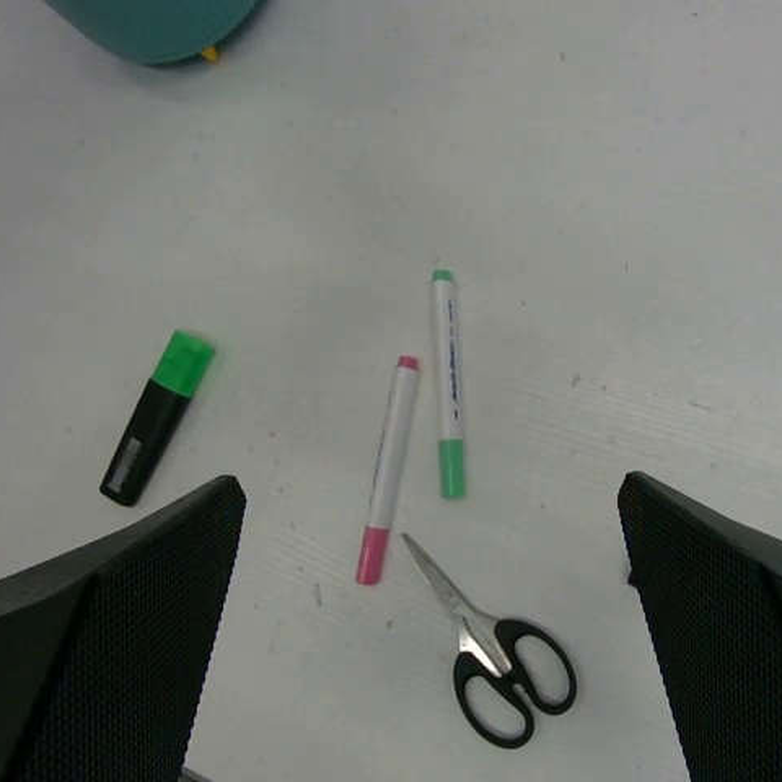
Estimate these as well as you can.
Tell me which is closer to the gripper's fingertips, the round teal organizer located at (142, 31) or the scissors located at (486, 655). scissors
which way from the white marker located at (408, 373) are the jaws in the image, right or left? right
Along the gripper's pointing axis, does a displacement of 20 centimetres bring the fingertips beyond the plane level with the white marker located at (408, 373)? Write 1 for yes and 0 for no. 1
